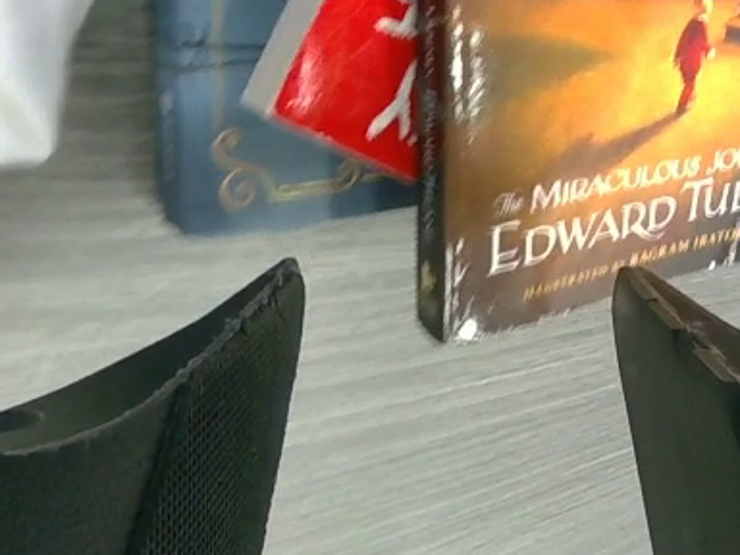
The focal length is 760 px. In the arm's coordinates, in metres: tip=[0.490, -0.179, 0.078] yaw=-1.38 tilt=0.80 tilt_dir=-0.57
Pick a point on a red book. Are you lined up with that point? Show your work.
Red book: pixel (332, 78)
Where the gripper would land, going straight down: (437, 263)
Error right in the image ~ -0.014 m
Error up in the image ~ 0.037 m
Image right, in the arm's axes = (cos(yaw), sin(yaw)) = (cos(-1.38), sin(-1.38)) = (0.190, -0.982)
Image up, in the arm's axes = (-sin(yaw), cos(yaw)) = (0.982, 0.190)
Move = error right * image right + error up * image up = -0.014 * (0.190, -0.982) + 0.037 * (0.982, 0.190) = (0.034, 0.021) m
Target = tip + move = (0.490, -0.179) + (0.034, 0.021) = (0.524, -0.158) m
Distance to move = sqrt(0.034**2 + 0.021**2) = 0.040 m
Lined up (within 0.02 m)? 0.040 >= 0.02, so no
